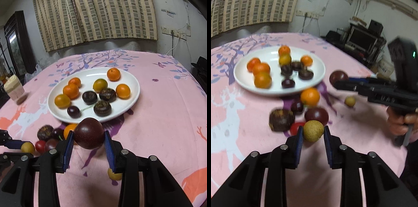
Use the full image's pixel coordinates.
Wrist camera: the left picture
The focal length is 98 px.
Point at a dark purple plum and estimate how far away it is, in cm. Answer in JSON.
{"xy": [89, 135], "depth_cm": 10.5}
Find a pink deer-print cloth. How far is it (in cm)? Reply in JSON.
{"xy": [168, 111], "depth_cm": 17.3}
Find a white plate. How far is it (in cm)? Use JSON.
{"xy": [134, 82], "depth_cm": 24.1}
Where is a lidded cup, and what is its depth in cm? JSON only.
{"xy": [14, 91], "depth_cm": 31.7}
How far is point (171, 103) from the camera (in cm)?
18.5
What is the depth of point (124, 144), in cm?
15.7
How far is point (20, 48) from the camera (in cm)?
105.6
